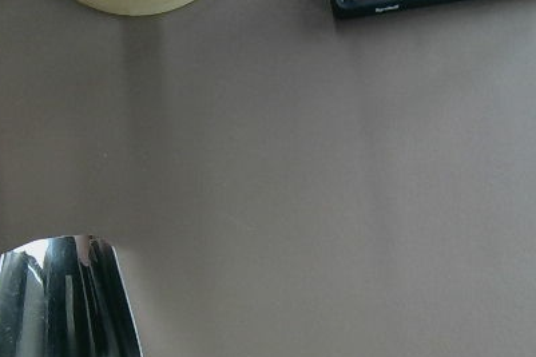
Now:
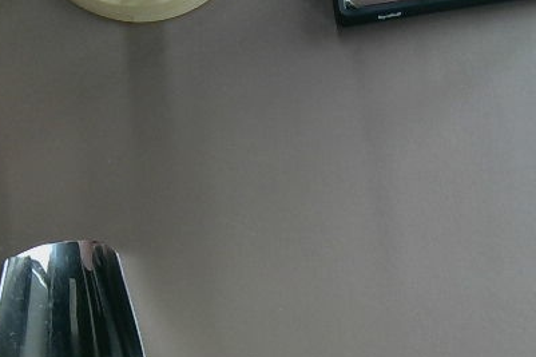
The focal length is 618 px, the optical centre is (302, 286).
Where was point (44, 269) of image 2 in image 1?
[40, 264]
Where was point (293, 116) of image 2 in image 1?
[290, 110]
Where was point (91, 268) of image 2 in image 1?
[87, 263]
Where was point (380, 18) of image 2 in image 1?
[377, 10]
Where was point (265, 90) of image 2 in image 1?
[262, 83]
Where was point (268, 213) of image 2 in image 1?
[265, 207]
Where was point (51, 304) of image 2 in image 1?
[47, 299]
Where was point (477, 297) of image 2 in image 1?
[476, 291]
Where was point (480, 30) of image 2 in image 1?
[478, 22]
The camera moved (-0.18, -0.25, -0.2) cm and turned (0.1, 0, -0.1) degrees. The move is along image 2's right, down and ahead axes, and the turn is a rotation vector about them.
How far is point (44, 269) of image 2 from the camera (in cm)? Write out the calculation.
Same point in image 1: (40, 264)
Lens distortion: small
Without the rotation = (40, 264) rotated by (-0.1, 0, 0.1) degrees = (40, 265)
Parallax in x = 40 - 44 = -4 px, too small to triangulate
Depth ≈ 38.3 cm
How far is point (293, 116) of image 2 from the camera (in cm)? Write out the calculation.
Same point in image 1: (290, 110)
Lens distortion: small
Without the rotation = (290, 110) rotated by (-0.1, 0, 0.1) degrees = (290, 111)
Parallax in y = 111 - 116 = -5 px, too small to triangulate
Depth ≈ 40.5 cm
